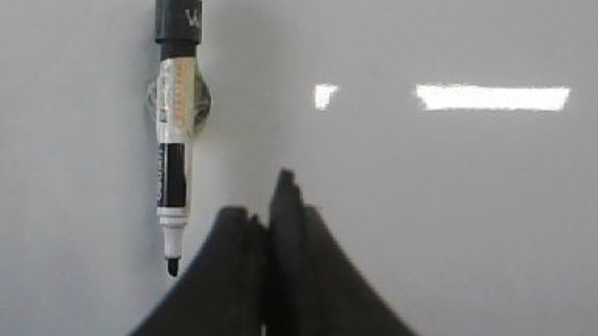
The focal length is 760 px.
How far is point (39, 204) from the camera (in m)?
0.361
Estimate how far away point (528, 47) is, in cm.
37.3
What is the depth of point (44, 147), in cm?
36.4
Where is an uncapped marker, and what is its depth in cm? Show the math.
Location: (173, 131)
Edges: (156, 122), (194, 122)
Apparent size = 194 - 156 = 38 px
Actual size: about 1.7 cm
Distance = focal length * actual size / apparent size = 760 * 1.7 / 38 = 34.0 cm
